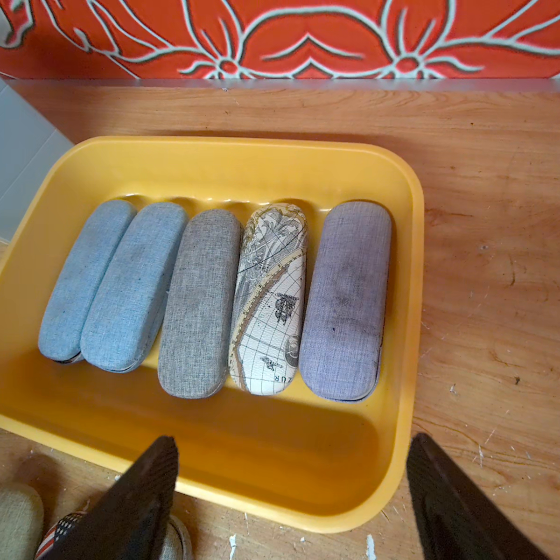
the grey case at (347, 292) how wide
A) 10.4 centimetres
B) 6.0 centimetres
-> B
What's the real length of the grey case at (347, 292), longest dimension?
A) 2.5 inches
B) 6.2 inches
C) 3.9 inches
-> B
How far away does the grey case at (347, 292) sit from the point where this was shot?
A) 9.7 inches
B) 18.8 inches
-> A
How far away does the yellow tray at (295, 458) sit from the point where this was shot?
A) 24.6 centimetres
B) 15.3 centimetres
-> A
